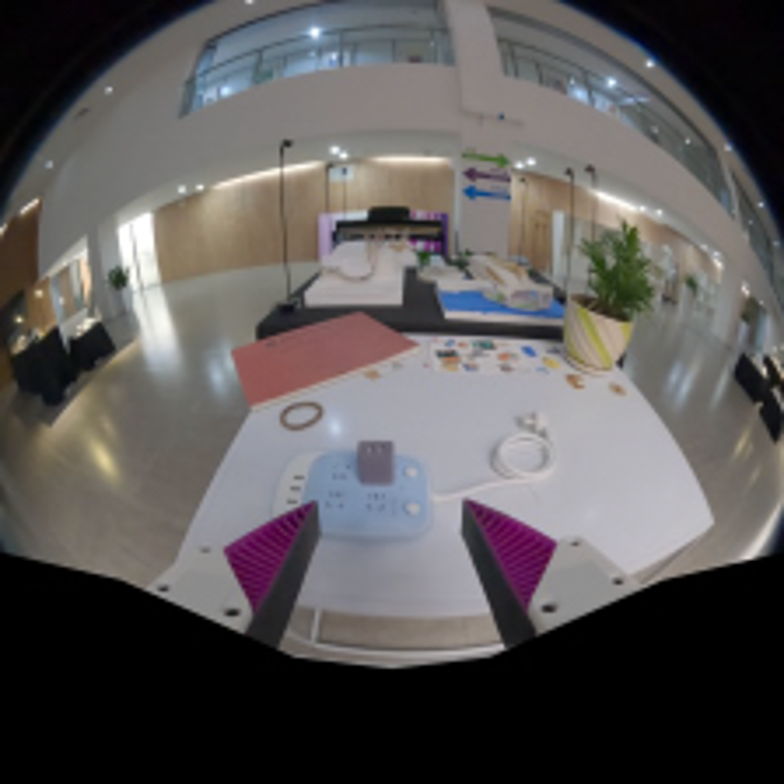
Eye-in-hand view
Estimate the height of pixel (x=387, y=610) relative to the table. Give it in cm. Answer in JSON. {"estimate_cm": 0.0}
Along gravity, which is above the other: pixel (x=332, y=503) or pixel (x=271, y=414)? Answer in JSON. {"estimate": "pixel (x=332, y=503)"}
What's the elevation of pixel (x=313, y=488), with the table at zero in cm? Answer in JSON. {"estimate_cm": 3.1}
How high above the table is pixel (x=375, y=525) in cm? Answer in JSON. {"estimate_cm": 2.8}
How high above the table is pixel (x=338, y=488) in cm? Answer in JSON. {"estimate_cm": 3.2}
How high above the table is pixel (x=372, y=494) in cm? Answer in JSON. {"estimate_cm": 3.1}
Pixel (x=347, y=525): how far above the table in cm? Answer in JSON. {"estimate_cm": 2.9}
